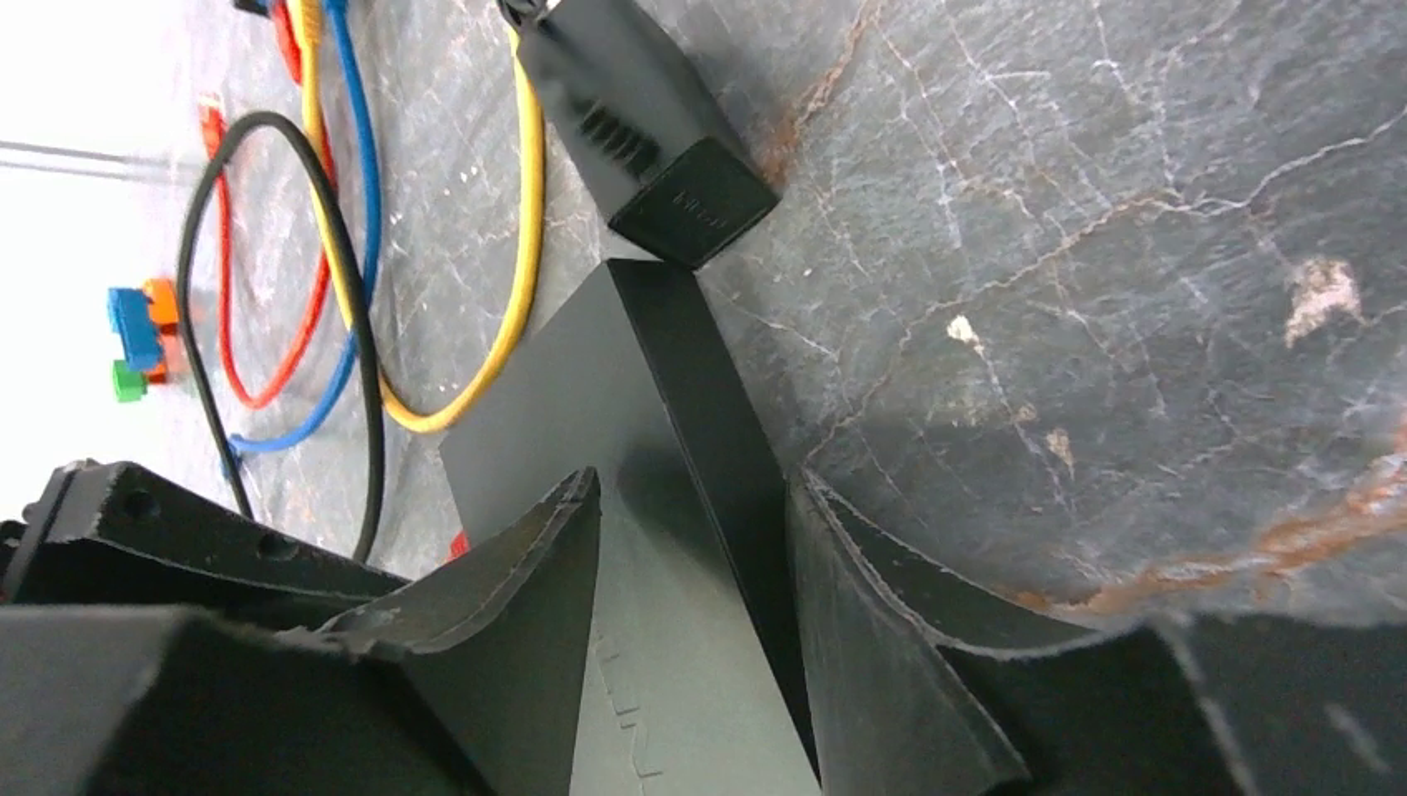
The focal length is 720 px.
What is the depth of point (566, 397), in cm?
16.5
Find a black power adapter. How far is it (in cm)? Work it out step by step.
Location: (657, 150)
Opposite edges: (569, 153), (696, 71)
Apparent size = √((696 − 569)² + (153 − 71)²) = 151 px
Physical size ≈ 3.0 cm
Depth = focal length × physical size / apparent size = 720 × 3.0 / 151 = 14.3 cm
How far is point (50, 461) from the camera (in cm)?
72.6
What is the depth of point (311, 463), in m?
0.391
